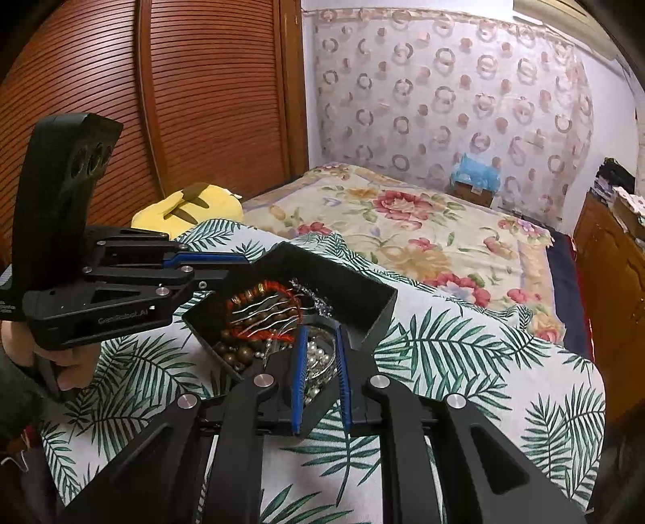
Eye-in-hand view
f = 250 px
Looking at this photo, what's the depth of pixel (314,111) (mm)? approx. 1914 millimeters
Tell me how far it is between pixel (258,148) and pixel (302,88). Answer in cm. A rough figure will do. approx. 116 centimeters
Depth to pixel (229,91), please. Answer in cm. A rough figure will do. approx. 79 centimeters
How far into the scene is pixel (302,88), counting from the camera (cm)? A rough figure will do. approx. 169 centimeters
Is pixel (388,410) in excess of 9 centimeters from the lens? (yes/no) no
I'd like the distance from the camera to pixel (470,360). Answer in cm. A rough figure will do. approx. 19 centimeters
